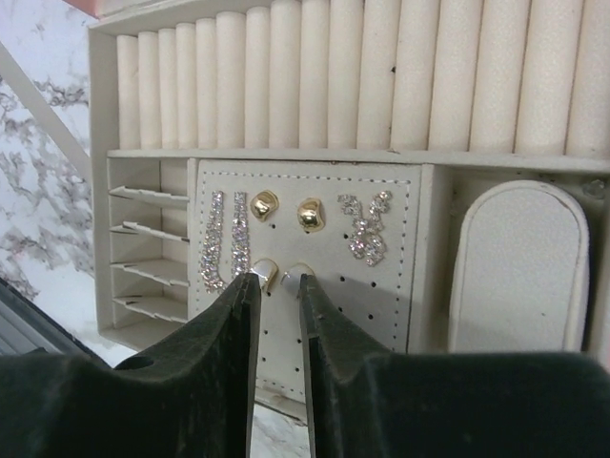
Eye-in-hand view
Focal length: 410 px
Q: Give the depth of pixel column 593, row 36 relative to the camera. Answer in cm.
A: 11.6 centimeters.
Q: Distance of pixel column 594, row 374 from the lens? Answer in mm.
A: 33 millimeters.
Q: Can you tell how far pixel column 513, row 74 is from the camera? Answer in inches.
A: 5.0 inches.
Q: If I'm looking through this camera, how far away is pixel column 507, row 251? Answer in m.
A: 0.118 meters.
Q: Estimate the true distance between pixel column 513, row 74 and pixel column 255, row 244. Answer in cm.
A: 11.0 centimeters.
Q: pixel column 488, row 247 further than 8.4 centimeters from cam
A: Yes.
